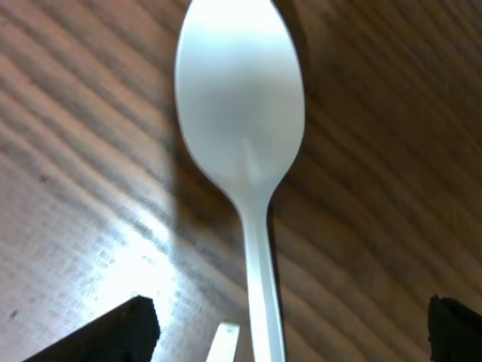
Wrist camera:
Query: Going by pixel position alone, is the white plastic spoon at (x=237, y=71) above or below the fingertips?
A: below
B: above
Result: B
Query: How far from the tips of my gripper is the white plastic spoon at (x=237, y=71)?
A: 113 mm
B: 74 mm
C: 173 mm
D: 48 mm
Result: B
